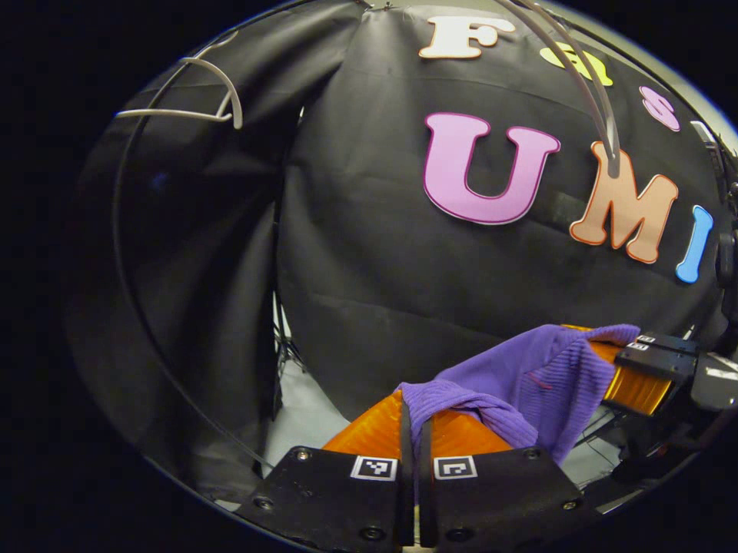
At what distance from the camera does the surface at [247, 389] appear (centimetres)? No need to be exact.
62 cm
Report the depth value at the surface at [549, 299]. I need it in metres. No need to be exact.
0.44 m
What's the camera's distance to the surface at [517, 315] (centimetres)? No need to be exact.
48 cm
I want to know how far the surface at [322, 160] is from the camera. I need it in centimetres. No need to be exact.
56 cm
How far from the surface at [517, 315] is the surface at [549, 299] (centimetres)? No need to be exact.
9 cm
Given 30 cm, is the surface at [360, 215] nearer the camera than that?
no
